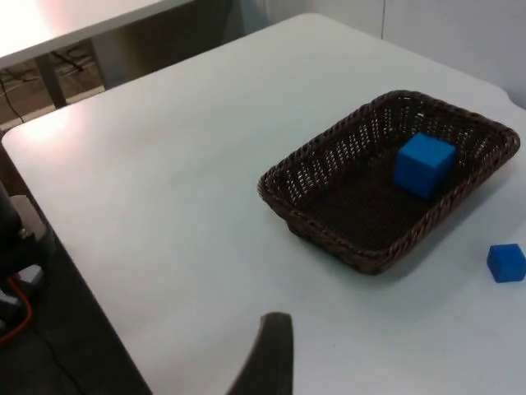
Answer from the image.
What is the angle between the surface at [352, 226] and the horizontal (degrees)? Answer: 1 degree
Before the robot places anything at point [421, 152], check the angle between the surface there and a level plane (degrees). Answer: 3 degrees
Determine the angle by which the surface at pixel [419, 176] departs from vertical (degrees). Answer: 0 degrees
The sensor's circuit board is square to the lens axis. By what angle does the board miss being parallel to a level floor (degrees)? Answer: 49 degrees
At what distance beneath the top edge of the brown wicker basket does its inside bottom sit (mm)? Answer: 61 mm
